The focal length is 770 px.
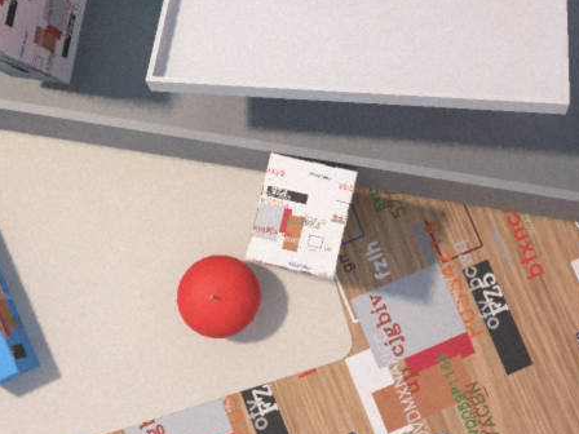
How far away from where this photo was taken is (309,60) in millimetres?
574

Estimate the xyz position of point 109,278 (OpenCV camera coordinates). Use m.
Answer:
(-0.154, 0.052, 0.692)

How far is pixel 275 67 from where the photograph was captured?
0.575 metres

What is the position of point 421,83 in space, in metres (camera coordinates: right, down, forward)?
(0.097, -0.098, 0.555)

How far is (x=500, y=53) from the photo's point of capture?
0.556m

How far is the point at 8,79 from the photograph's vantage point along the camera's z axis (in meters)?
0.709

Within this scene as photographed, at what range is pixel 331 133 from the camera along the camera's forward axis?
0.689 m

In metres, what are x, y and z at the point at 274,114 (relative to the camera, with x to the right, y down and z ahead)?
(-0.013, -0.092, 0.693)

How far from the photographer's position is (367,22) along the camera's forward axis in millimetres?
580

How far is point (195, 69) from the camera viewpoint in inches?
22.94

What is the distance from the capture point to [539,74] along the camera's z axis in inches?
21.51

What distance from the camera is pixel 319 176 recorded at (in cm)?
55.4
